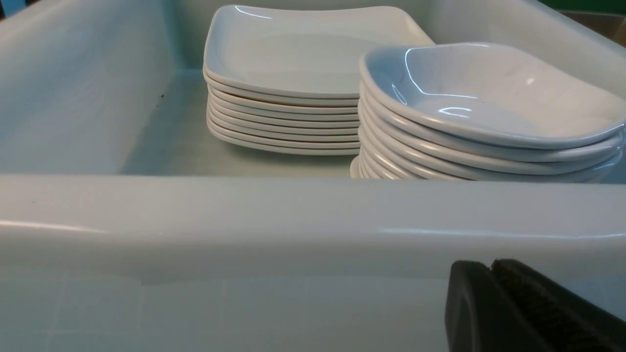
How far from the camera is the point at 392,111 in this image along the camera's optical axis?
0.208 m

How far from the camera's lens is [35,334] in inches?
5.77

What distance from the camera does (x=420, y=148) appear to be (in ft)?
0.660

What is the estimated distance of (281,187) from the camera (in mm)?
143

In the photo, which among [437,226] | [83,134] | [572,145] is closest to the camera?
[437,226]

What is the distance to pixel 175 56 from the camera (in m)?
0.571

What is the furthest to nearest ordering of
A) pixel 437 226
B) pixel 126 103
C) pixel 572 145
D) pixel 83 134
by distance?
pixel 126 103
pixel 83 134
pixel 572 145
pixel 437 226

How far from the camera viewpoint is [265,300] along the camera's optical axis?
13.9cm

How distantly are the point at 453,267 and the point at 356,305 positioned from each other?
39mm

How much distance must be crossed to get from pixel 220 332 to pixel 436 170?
0.385ft

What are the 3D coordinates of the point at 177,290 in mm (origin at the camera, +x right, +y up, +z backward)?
(-42, -34, -136)

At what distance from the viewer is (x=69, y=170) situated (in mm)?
321

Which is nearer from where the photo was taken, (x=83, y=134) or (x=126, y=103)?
(x=83, y=134)

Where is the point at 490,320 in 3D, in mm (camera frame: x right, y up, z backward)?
(36, -29, -91)

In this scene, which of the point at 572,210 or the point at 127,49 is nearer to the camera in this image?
the point at 572,210

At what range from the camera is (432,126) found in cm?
19.5

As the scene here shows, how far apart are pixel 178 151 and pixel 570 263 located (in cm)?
36.3

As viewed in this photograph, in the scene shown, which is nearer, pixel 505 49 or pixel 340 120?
pixel 505 49

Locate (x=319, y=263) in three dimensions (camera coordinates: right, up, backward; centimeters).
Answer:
(0.1, -2.5, -13.2)

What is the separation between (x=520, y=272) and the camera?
0.351 feet

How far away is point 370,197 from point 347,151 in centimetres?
26.3

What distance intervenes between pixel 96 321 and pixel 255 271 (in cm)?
5.5

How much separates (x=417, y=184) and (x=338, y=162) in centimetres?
27.4
